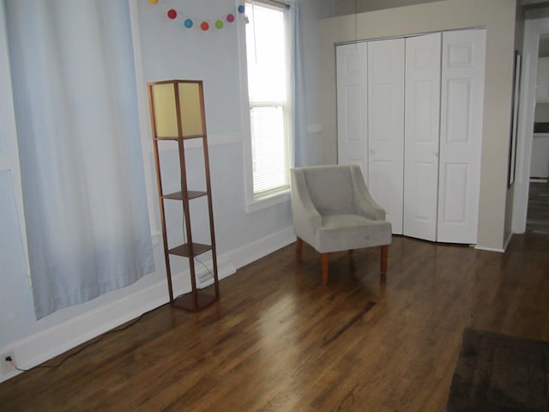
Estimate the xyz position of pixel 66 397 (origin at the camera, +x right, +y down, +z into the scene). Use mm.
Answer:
(-1022, 942, 2301)

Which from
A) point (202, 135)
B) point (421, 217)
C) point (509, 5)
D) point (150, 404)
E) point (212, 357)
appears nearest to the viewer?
point (150, 404)

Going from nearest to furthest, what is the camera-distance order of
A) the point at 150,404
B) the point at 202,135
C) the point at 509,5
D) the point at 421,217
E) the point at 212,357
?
the point at 150,404, the point at 212,357, the point at 202,135, the point at 509,5, the point at 421,217

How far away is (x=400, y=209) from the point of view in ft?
15.6

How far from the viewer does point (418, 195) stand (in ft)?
15.1

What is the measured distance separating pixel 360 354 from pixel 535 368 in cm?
88

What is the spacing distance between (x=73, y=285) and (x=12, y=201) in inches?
23.2

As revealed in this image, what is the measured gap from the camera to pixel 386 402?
7.14 feet

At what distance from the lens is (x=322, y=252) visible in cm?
361

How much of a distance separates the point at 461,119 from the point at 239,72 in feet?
6.70

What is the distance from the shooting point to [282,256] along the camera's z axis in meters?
4.36

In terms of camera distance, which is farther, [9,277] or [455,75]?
[455,75]

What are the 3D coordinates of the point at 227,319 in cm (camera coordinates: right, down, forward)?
(-31, 75, 308)

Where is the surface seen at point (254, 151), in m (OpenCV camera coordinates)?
(-0.18, -0.49, 4.21)

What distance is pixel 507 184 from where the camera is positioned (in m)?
4.16

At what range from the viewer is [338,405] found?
2.17 metres

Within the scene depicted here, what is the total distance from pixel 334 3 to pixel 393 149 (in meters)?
1.82

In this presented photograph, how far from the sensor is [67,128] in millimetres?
2562

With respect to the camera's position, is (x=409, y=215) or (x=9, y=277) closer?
(x=9, y=277)

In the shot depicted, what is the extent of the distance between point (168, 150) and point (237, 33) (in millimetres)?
1211

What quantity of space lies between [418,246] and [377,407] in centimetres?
254

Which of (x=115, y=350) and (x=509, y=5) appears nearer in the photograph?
(x=115, y=350)

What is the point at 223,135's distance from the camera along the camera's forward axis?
376cm
